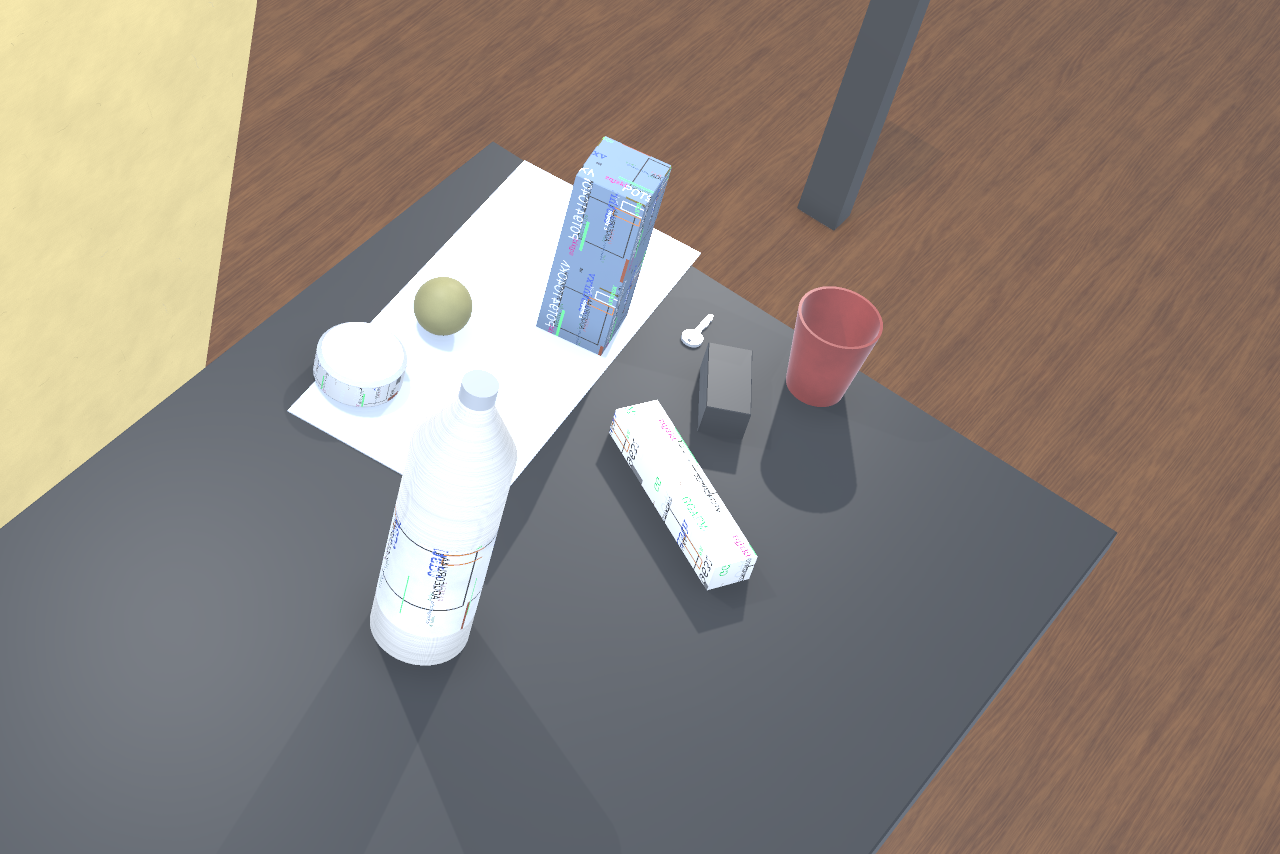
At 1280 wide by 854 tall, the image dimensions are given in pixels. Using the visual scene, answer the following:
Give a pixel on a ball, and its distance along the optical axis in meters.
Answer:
(442, 306), 2.505 meters

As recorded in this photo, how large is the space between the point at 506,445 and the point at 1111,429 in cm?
193.6

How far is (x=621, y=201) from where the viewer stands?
2.437 m

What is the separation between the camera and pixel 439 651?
2.264m

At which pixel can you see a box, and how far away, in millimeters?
[682,495], 2428 millimeters

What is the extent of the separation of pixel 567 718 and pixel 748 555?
245mm

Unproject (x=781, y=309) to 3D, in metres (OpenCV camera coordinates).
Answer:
(0.210, -0.174, 3.903)

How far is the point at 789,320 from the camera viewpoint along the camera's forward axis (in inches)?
153.16

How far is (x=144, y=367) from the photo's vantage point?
3127mm

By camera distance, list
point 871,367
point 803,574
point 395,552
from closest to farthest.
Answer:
point 395,552 → point 803,574 → point 871,367

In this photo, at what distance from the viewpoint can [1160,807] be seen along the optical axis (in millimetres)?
3417

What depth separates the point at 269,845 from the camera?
2.118m

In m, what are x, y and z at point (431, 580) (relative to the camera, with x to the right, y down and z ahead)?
(-0.173, 0.128, 2.190)

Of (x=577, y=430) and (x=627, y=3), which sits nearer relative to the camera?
(x=577, y=430)

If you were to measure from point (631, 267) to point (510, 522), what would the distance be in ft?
0.932

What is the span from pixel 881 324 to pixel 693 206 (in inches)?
58.73

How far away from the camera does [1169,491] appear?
3820 mm

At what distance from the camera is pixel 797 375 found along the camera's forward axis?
8.447 feet
